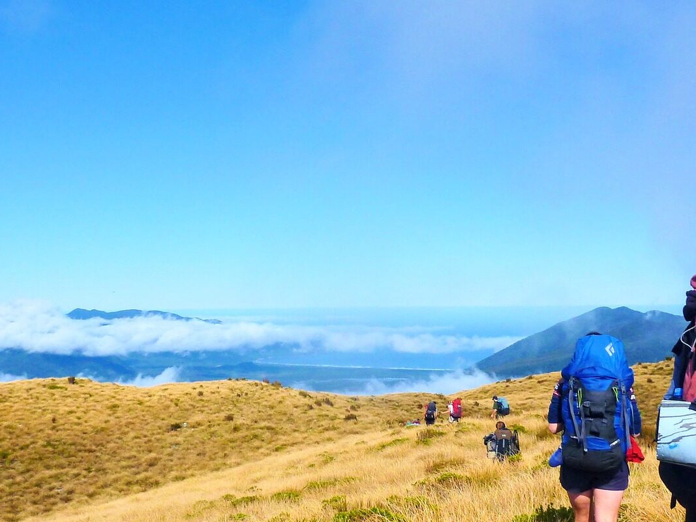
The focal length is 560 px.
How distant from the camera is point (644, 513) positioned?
572 cm

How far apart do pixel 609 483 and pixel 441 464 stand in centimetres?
863

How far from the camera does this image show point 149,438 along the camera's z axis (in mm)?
33879

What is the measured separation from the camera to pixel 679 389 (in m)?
3.56

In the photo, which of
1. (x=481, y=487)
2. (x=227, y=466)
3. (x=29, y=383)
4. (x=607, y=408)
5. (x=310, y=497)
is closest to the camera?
(x=607, y=408)

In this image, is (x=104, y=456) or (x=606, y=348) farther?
(x=104, y=456)

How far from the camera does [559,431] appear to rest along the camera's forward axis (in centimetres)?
496

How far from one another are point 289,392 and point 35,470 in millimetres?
19890

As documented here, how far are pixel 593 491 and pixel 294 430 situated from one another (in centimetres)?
3284

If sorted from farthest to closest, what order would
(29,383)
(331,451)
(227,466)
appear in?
1. (29,383)
2. (227,466)
3. (331,451)

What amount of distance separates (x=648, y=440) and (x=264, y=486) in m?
11.2

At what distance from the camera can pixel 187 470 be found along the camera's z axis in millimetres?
29120

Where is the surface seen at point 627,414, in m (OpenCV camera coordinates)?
(2.32, 1.27, 4.67)

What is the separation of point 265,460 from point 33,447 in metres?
13.8

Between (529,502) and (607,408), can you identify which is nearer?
(607,408)

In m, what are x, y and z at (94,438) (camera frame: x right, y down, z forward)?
(-15.00, 10.48, 33.32)

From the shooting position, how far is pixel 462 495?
783 cm

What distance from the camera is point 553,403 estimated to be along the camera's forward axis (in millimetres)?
4930

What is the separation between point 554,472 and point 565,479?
4262 millimetres

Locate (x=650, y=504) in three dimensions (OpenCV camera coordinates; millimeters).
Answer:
(3138, 2530, 5853)

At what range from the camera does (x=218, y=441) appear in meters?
33.5

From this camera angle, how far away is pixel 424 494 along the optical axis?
332 inches

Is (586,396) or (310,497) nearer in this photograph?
(586,396)
